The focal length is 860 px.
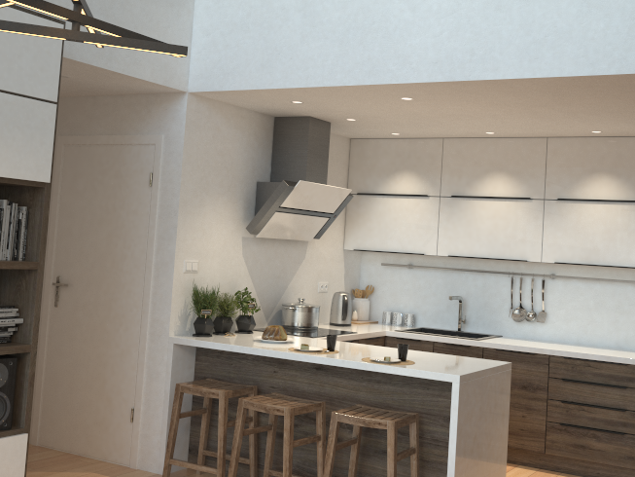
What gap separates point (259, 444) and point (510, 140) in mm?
2951

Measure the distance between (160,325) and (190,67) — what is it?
65.0 inches

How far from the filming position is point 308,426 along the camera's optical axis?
5221 millimetres

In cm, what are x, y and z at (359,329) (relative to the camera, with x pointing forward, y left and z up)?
(671, -33, -70)

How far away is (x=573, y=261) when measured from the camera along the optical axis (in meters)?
6.25

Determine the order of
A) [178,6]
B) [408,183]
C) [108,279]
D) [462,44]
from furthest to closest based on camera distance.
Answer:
1. [408,183]
2. [108,279]
3. [178,6]
4. [462,44]

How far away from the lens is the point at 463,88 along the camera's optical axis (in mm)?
4729

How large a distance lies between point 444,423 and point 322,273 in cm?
249

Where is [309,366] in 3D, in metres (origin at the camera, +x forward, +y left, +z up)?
(5.23, 0.04, -0.76)

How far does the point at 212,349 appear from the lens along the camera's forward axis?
563 centimetres

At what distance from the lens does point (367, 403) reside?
5.02 m

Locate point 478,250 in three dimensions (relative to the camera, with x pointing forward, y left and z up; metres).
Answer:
(6.65, -1.25, -0.10)

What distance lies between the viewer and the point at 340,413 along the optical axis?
4645mm

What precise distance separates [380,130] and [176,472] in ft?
9.54

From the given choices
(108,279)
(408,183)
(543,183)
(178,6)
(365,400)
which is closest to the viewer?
(365,400)

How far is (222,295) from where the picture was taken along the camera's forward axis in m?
5.84

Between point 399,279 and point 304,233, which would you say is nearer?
point 304,233

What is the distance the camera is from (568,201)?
6284 mm

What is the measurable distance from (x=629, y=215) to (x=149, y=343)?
3.42m

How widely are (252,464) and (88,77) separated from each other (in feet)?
8.33

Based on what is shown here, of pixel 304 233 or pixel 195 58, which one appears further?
pixel 304 233

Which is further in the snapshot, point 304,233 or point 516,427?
point 304,233

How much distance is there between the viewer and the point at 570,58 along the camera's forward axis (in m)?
4.22
